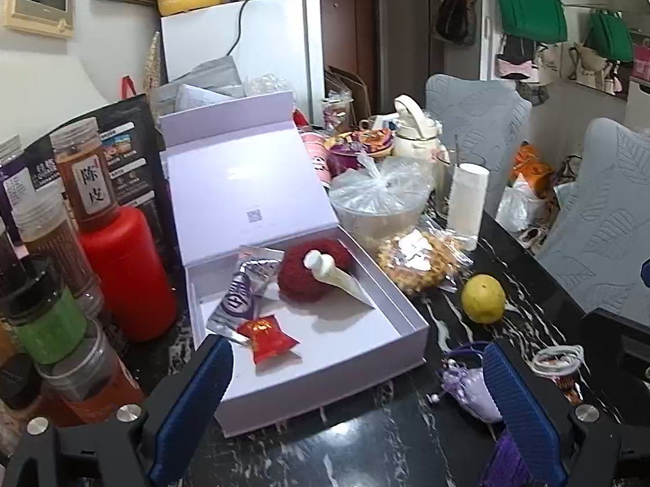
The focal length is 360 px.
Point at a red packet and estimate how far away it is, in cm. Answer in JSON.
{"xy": [267, 339], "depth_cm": 36.1}
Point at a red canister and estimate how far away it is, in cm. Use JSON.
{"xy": [122, 255], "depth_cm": 32.8}
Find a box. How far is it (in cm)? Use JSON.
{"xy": [244, 182], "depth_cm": 50.2}
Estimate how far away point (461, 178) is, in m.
0.49
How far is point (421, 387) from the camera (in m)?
0.34
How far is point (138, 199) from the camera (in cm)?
42.3
